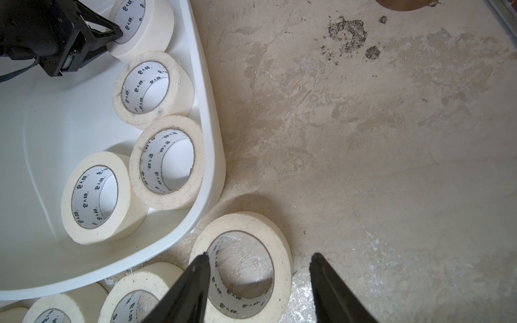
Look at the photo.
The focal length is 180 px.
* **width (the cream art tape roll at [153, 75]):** 0.120 m
